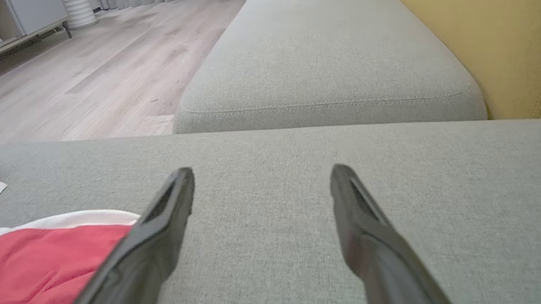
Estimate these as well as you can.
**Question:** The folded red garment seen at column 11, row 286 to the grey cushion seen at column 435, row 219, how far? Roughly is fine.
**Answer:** around 32 centimeters

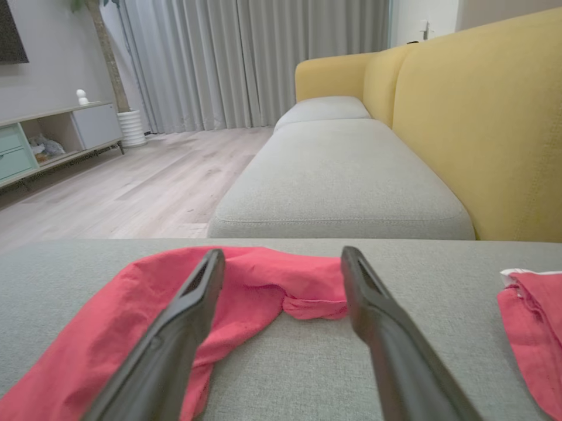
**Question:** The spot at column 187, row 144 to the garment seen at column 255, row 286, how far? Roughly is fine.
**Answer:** around 304 centimeters

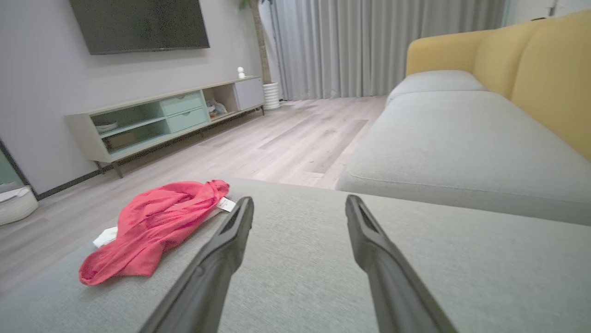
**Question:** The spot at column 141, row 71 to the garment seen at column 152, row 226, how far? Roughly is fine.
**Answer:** around 238 centimeters

